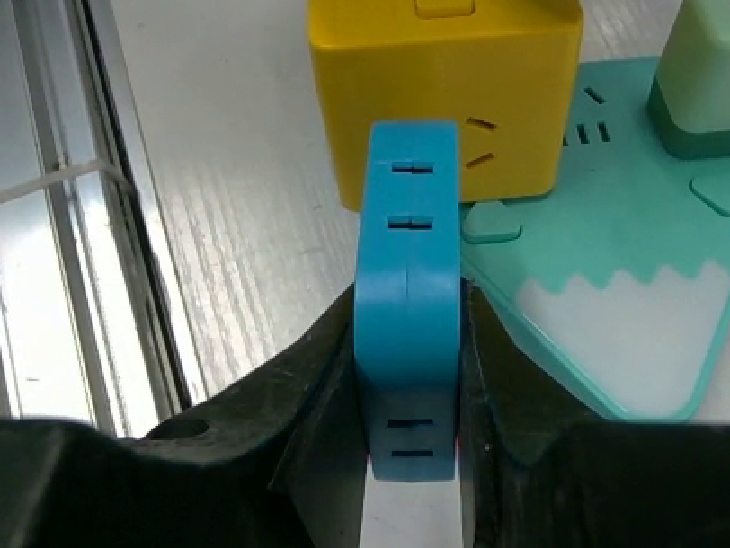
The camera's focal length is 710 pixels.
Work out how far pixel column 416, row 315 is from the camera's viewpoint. In this image, the depth of pixel column 416, row 315 is roughly 10.7 cm.
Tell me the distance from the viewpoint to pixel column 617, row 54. The camera is separated from pixel column 617, row 54 by 24.4 cm.
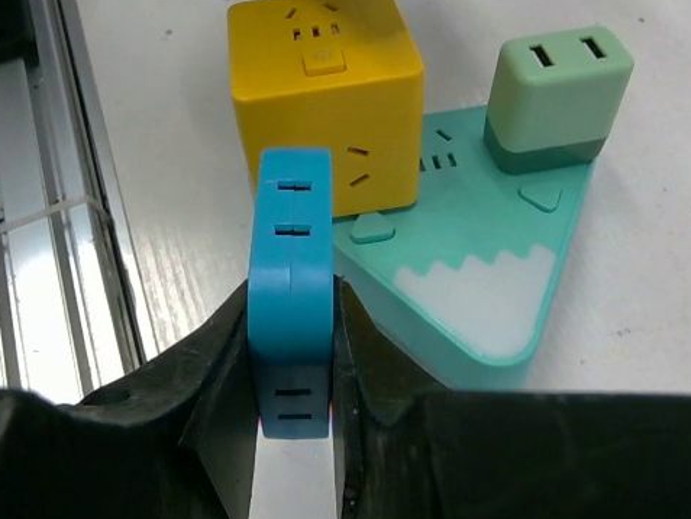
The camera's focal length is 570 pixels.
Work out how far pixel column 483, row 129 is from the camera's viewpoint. In this image, the depth of pixel column 483, row 129 is roughly 23.3 cm.
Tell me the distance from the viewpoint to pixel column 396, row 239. The camera is separated from pixel column 396, row 239 by 20.6 cm.
